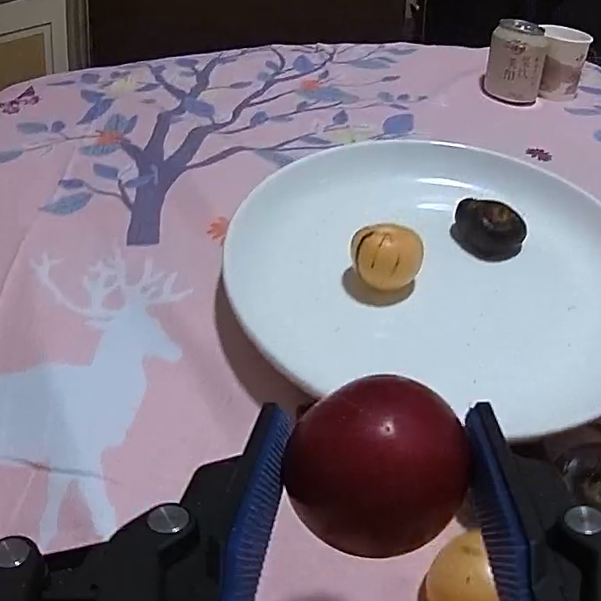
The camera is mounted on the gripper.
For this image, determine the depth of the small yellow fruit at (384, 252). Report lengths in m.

0.285 meters

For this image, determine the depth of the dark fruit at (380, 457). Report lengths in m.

0.098 meters

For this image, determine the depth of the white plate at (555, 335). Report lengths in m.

0.292 meters

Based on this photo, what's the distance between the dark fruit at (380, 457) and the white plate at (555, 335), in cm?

21.8 centimeters

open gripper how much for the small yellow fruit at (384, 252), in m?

0.039 meters

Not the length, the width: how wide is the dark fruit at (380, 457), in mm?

38 millimeters

